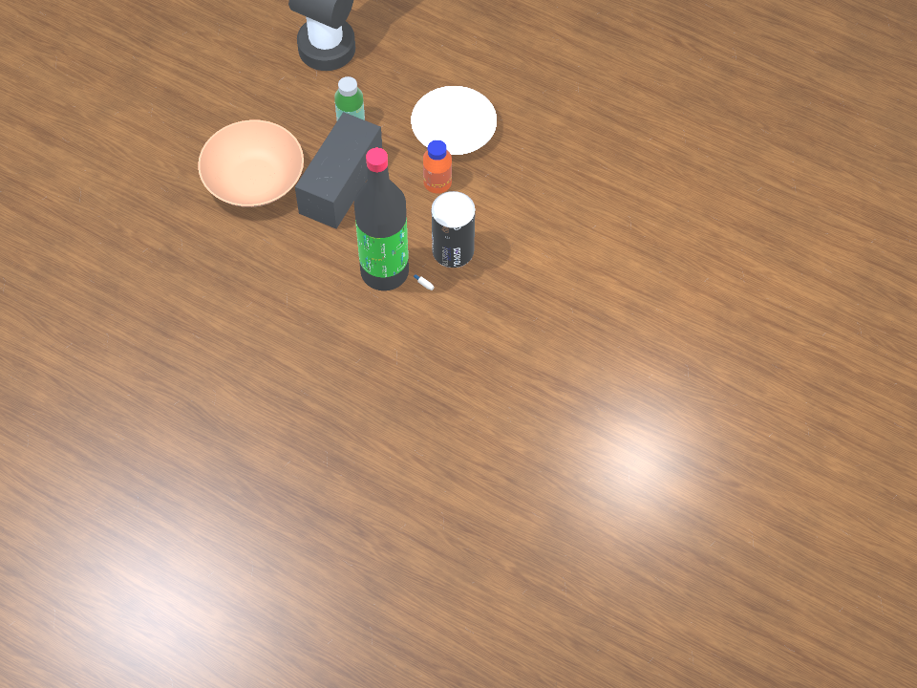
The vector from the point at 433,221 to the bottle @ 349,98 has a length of 0.9 ft.
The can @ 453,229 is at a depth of 7.8 ft.
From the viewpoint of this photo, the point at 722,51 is 8.8 ft away.
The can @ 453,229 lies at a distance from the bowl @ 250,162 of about 1.3 ft.
